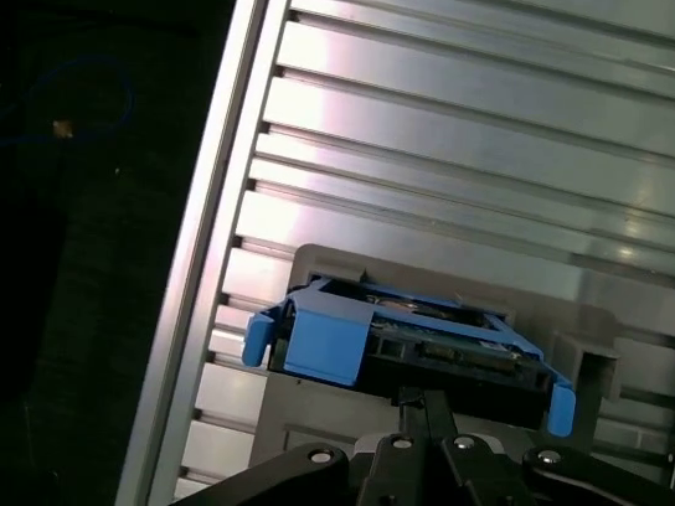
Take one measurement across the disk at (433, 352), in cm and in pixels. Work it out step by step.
Actual size: about 11.5 cm
Edge pixels: (256, 312), (573, 385)
Apparent size = sqrt((573 - 256)^2 + (385 - 312)^2) = 325 px
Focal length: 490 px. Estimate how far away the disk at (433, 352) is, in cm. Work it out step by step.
Distance from the camera = focal length * actual size / apparent size = 490 * 11.5 / 325 = 17.3 cm
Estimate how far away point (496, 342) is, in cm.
20.3
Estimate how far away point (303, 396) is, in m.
0.32
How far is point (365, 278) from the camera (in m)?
0.32
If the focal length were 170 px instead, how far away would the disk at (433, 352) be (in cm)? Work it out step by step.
Distance from the camera = focal length * actual size / apparent size = 170 * 11.5 / 325 = 6.0 cm
